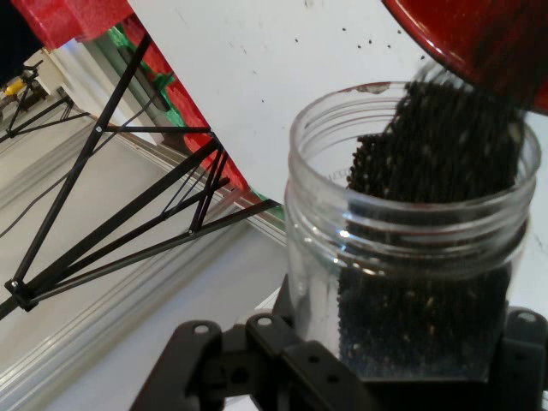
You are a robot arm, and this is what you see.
Nearer to camera: the point at x=92, y=200, or the red bowl near x=479, y=35? Not visible? Then just say "not visible".

red bowl near x=479, y=35

Determine the distance from the point at x=401, y=56 to the point at x=99, y=214. [cm] Roughly is fine. Leave out the unit.

148

